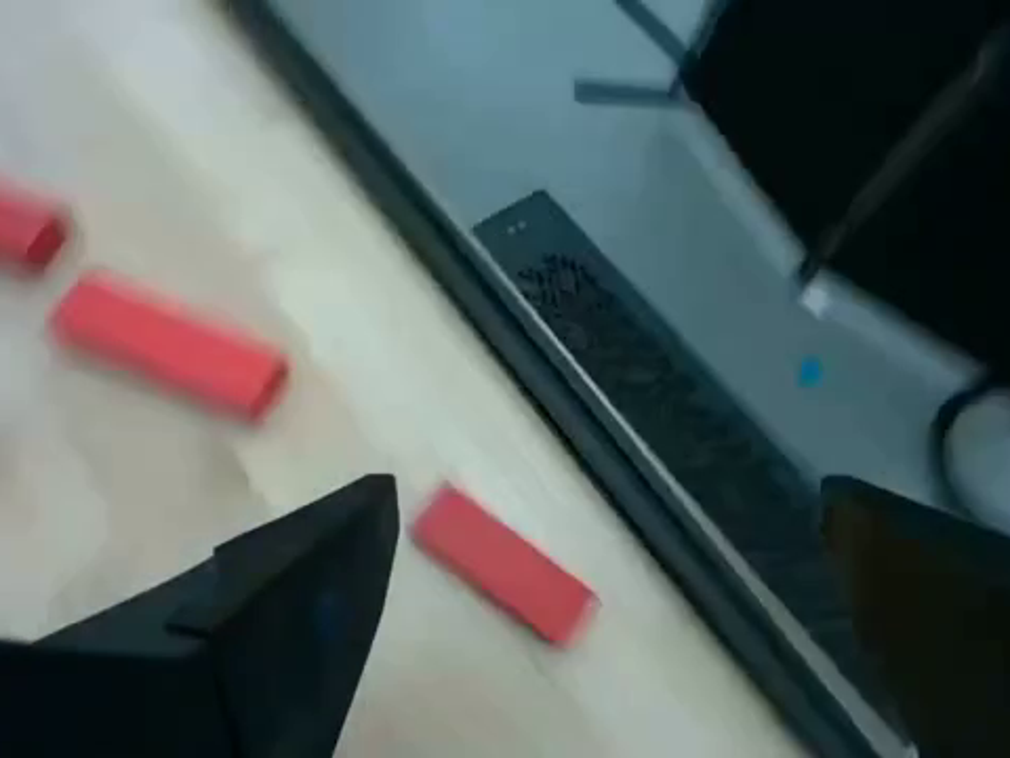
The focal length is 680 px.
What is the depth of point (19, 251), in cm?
28.2
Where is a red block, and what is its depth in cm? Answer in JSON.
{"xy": [144, 333], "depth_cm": 27.6}
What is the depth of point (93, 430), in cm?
27.0
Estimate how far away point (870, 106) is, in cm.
116.1
